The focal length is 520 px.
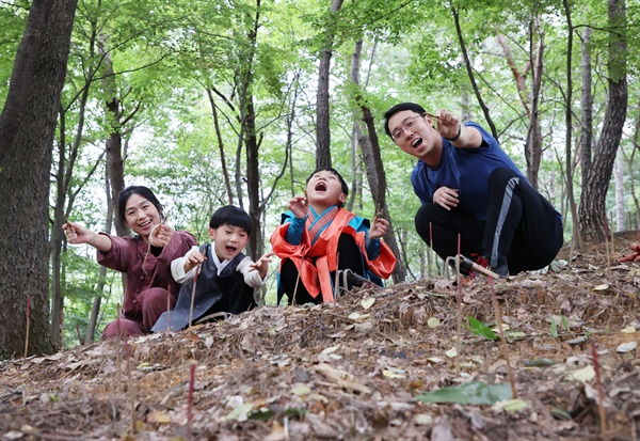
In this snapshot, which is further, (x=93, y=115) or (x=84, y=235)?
(x=93, y=115)

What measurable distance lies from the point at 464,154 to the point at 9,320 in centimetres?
356

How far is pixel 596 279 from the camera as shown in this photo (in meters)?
2.92

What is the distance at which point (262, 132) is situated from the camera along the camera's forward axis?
10.1 meters

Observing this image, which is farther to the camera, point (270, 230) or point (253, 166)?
point (270, 230)

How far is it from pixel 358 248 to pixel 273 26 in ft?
23.6

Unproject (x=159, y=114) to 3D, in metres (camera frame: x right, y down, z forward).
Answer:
(-4.17, -2.74, 13.45)

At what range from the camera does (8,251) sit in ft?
13.0

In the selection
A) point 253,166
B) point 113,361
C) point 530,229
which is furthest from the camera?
point 253,166

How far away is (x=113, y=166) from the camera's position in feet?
32.1

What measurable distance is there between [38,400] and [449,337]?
175 centimetres

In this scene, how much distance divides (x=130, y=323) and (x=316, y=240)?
157cm

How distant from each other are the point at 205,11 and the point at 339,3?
2.05 metres

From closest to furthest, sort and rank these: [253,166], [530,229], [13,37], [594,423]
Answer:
[594,423] < [530,229] < [13,37] < [253,166]

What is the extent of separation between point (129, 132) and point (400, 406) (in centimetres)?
1104

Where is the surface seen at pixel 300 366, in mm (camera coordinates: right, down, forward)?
(-77, 569, 2018)

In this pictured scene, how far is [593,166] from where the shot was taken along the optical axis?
28.6 ft

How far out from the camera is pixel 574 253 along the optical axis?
6.11m

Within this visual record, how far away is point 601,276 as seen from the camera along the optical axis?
303cm

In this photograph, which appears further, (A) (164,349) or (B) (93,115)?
(B) (93,115)

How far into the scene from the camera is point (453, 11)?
6.66 m

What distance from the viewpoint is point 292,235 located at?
4316 mm

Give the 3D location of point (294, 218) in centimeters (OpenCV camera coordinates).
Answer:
(-21, -2, 427)
